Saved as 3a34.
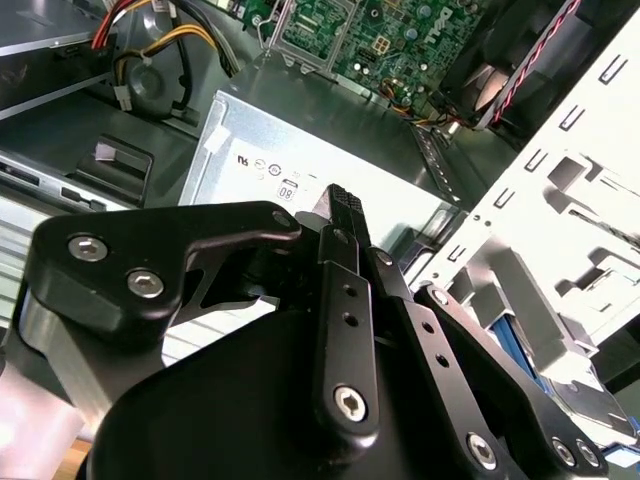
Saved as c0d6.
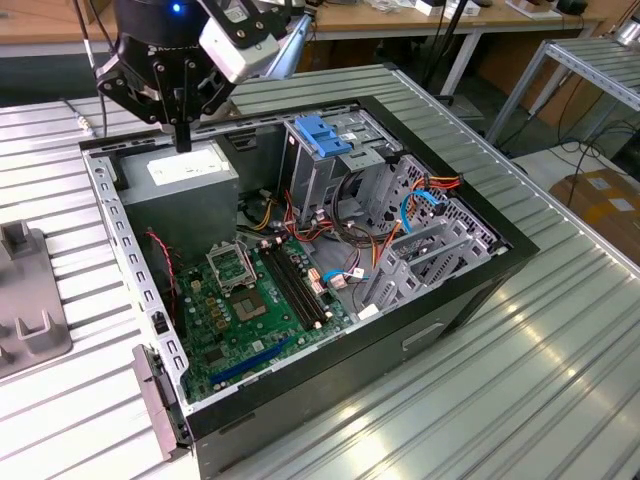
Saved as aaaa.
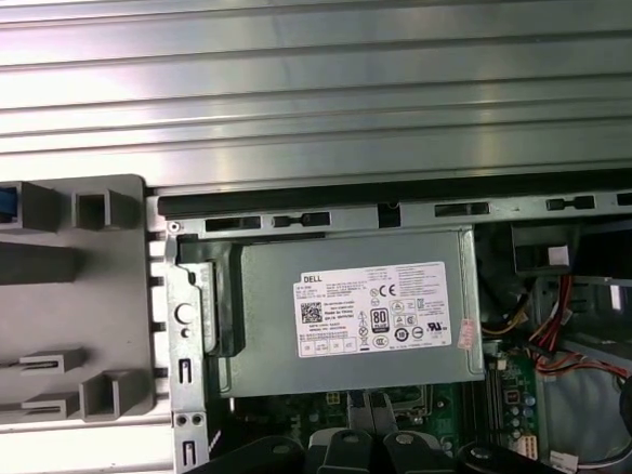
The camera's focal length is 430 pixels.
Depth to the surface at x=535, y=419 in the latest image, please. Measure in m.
0.344
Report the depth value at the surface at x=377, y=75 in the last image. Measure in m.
0.382
